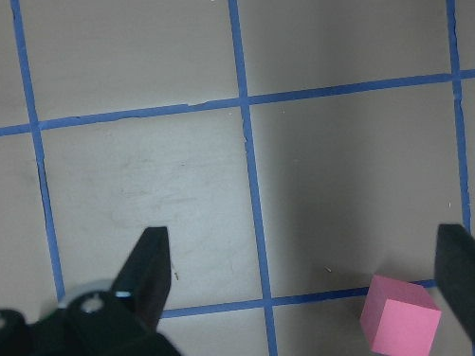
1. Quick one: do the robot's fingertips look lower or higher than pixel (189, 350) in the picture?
higher
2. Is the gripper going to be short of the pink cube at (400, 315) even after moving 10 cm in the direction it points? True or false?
true
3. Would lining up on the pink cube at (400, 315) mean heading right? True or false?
true
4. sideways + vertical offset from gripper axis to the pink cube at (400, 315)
right: 11.6 cm; down: 21.1 cm
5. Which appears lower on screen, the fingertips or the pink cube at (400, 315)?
the pink cube at (400, 315)
